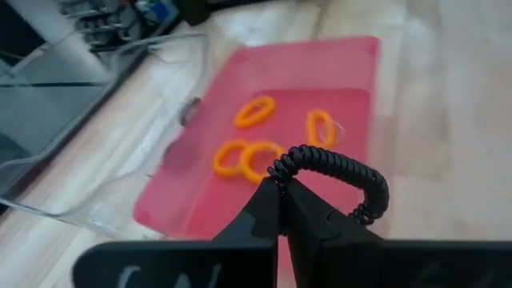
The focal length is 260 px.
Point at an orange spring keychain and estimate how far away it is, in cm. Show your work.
Pixel: (317, 114)
Edges: (306, 129), (336, 129)
Size in pixels = 336 - 306 = 30 px
Actual size ~ 3.4 cm
Distance = focal length * actual size / size in pixels = 260 * 3.4 / 30 = 29.5 cm
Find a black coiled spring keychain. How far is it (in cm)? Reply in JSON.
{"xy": [306, 157], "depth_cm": 10.3}
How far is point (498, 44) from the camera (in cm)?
31.8
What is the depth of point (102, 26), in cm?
297.1
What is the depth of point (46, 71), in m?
3.73
